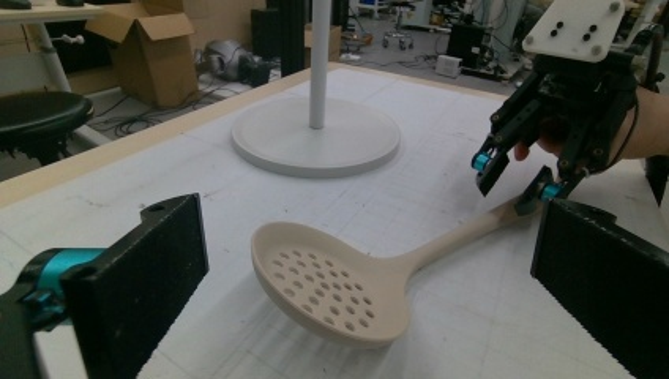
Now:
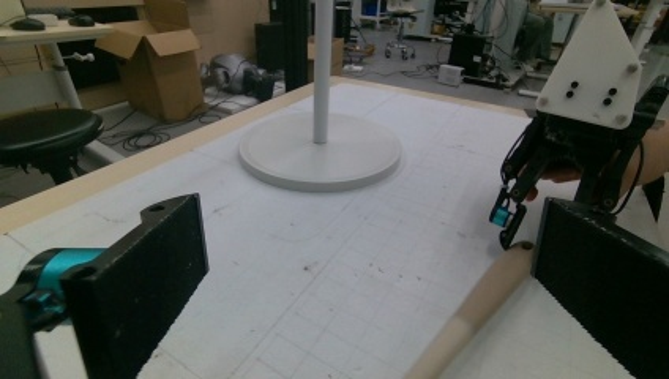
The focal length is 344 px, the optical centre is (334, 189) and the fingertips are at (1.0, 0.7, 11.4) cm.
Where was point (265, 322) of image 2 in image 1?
[257, 313]
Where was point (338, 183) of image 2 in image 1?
[335, 169]
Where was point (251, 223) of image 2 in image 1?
[243, 209]
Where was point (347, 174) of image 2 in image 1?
[345, 160]
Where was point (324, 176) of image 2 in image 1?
[320, 161]
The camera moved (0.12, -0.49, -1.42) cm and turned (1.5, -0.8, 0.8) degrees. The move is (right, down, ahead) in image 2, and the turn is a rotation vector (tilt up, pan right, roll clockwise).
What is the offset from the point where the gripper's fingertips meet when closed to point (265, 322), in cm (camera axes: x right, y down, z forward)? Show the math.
Same point in image 1: (257, 313)
Lens distortion: small
With the camera's turn undone = (257, 313) rotated by (-1.5, 0.8, -0.8) degrees = (263, 324)
Disparity in x = 263 - 265 = -2 px, too small to triangulate
Depth ≈ 23.1 cm
Right of the camera = (x - centre x) * depth / focal length = (265 - 334) * 23.1 / 344 = -4.6 cm
Down from the camera = (y - centre y) * depth / focal length = (322 - 189) * 23.1 / 344 = 8.9 cm
Offset = (right, down, depth) - fingertips = (-4.6, 8.9, 23.1) - (1.0, 0.7, 11.4) = (-5.6, 8.2, 11.7) cm
Would closing now pinch that exact spot? no
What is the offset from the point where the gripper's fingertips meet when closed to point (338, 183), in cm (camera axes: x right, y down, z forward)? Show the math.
Same point in image 1: (335, 169)
Lens distortion: small
With the camera's turn undone = (335, 169) rotated by (-1.5, 0.8, -0.8) degrees = (340, 178)
Disparity in y = 178 - 183 = -5 px, too small to triangulate
Depth ≈ 36.7 cm
Right of the camera = (x - centre x) * depth / focal length = (338 - 334) * 36.7 / 344 = 0.4 cm
Down from the camera = (y - centre y) * depth / focal length = (183 - 189) * 36.7 / 344 = -0.6 cm
Offset = (right, down, depth) - fingertips = (0.4, -0.6, 36.7) - (1.0, 0.7, 11.4) = (-0.6, -1.3, 25.3) cm
Would closing now pinch that exact spot? no
